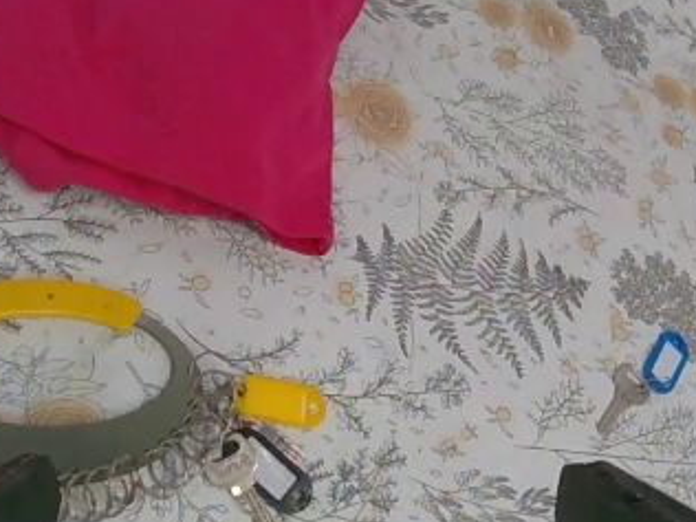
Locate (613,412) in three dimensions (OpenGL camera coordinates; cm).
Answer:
(15.4, -8.8, -49.4)

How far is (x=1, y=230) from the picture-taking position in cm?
38.7

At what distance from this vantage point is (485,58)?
1.881 ft

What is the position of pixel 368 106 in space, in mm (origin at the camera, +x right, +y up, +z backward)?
(12, 88, -513)

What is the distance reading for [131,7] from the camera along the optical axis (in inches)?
16.88

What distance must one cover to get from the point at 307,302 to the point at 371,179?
90 millimetres

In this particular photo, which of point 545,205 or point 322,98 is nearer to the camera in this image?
point 322,98

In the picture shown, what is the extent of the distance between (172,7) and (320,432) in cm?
22.0

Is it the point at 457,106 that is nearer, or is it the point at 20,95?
the point at 20,95

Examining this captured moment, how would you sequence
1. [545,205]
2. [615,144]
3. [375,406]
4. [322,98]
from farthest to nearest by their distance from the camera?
1. [615,144]
2. [545,205]
3. [322,98]
4. [375,406]

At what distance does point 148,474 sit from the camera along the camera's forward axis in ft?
1.202

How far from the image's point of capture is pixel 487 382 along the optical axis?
465mm

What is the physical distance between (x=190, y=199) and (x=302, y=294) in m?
0.074

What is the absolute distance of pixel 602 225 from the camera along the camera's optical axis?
55.4 centimetres

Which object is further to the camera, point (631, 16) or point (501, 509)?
point (631, 16)

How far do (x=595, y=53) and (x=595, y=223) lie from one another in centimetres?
14.1

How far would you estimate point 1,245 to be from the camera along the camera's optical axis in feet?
1.259

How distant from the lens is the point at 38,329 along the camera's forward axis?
1.229ft

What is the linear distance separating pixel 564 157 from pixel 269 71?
21.7cm

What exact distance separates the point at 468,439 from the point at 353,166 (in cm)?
16.4

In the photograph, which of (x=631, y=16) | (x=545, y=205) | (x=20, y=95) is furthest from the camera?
(x=631, y=16)

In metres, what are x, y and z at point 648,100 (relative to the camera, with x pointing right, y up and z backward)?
(0.212, 0.112, -0.629)

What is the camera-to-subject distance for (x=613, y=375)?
0.505 metres
